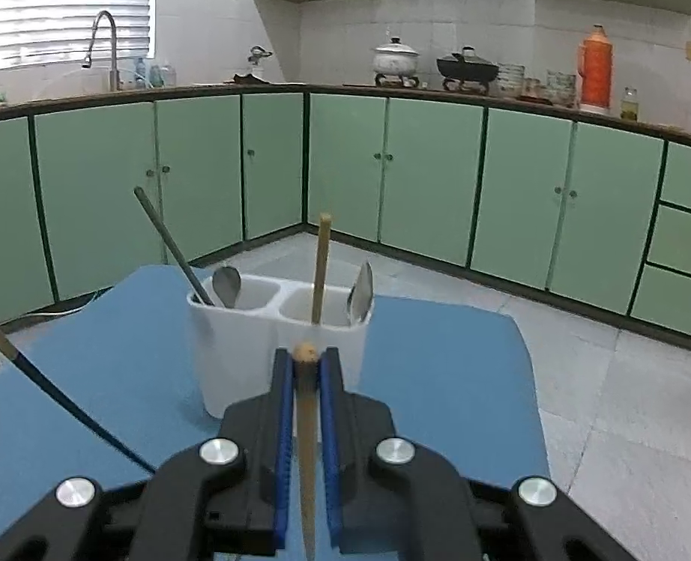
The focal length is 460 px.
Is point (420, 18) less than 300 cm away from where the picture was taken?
yes
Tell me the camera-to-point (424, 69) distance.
224 cm
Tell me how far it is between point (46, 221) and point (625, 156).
202 cm
